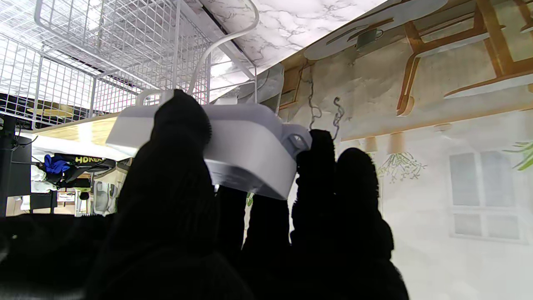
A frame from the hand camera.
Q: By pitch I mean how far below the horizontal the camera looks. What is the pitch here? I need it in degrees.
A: about 11 deg
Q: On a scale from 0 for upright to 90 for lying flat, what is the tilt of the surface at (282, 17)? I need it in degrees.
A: about 90 deg
